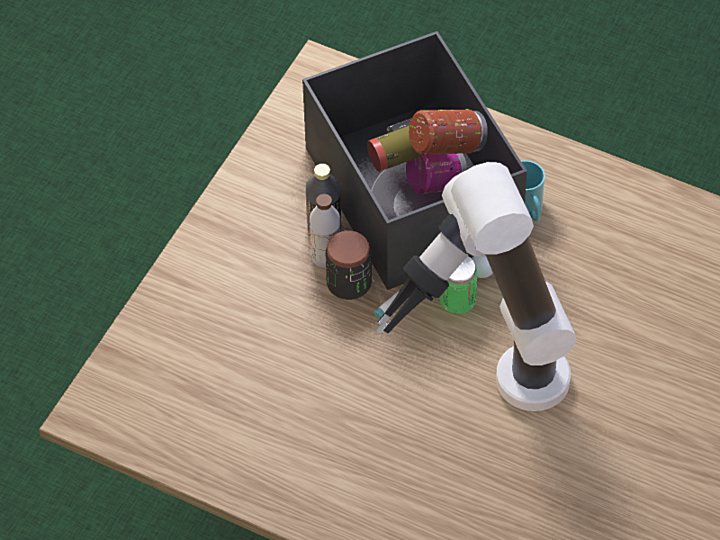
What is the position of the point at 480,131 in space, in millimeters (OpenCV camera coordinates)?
(237, -272, 4723)

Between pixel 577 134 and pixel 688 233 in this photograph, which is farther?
pixel 577 134

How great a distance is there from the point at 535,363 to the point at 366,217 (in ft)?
1.593

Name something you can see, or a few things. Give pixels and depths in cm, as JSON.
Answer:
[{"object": "bottle", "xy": [322, 228], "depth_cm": 469.2}]

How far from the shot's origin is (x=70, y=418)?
180.84 inches

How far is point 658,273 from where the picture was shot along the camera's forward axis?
4.779 meters

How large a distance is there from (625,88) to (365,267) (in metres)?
1.682

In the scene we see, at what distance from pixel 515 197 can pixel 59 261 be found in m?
2.026

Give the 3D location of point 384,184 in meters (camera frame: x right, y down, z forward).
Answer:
(0.051, -0.175, 4.894)

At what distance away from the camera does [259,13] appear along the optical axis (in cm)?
632.0

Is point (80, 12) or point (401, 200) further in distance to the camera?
point (80, 12)

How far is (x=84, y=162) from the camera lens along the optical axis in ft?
19.787

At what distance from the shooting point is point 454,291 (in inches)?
183.42

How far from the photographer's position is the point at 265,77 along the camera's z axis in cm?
618.9

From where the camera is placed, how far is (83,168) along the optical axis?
236.98 inches

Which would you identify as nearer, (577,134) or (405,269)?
(405,269)

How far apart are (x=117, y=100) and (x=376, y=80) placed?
4.642ft

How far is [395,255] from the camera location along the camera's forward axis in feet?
15.352
